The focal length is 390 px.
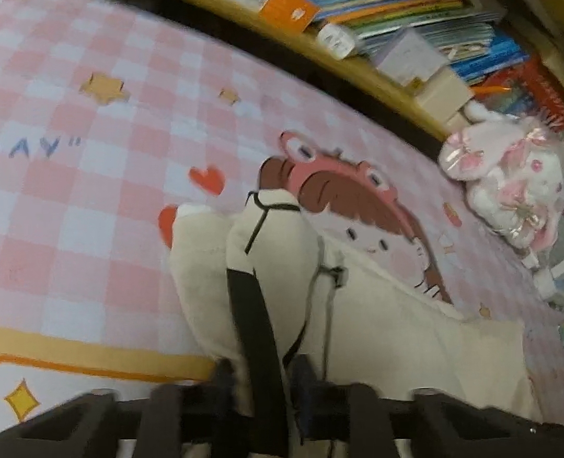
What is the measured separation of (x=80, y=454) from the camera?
0.056 m

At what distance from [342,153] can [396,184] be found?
0.249 feet

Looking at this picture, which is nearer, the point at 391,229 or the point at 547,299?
the point at 391,229

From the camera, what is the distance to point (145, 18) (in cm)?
33.0

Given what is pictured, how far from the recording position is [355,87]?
49.0 centimetres

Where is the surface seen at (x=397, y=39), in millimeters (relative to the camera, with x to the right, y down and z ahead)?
(153, -254, 460)

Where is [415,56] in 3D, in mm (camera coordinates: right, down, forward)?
(182, -239, 476)

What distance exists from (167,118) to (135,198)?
0.082 m

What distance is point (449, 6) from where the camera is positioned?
0.442 m

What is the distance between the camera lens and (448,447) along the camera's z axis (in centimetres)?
6.2

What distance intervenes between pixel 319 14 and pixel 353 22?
4.8 cm

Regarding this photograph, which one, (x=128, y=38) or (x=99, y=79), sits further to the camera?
(x=128, y=38)

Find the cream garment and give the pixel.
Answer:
(398, 329)

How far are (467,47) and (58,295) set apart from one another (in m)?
0.583

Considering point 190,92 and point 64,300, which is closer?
point 64,300

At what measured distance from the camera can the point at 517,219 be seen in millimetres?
497

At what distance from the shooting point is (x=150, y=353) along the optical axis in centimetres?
15.7

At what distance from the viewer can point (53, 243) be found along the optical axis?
0.525 feet
